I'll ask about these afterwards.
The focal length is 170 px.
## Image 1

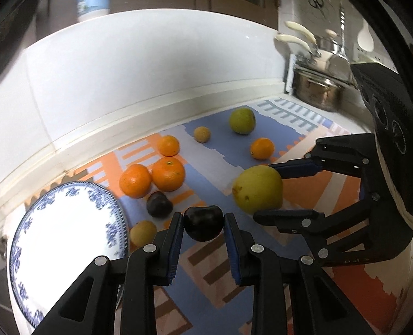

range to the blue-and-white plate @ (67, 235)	5.3 in
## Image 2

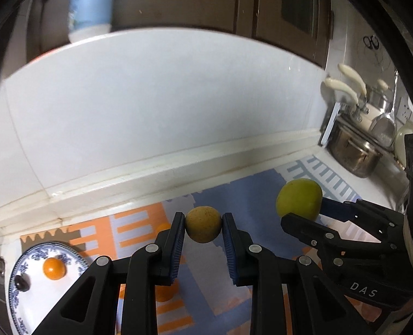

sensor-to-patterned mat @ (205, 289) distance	6.1 in
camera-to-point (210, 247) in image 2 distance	7.9 in
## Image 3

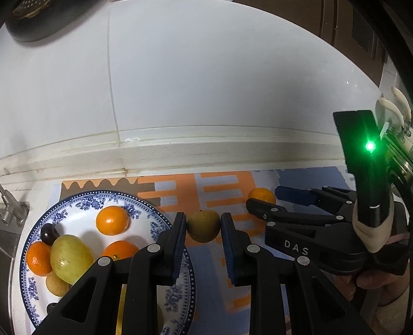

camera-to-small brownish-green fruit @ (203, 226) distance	4.5 in
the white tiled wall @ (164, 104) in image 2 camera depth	8.1 in
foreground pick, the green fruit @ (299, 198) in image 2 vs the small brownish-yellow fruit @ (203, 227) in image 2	the small brownish-yellow fruit
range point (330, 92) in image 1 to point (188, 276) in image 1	24.3 in
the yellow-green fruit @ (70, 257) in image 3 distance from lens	3.4 in
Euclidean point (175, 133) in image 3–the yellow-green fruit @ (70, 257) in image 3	7.9 in
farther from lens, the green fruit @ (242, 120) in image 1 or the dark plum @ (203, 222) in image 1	the green fruit
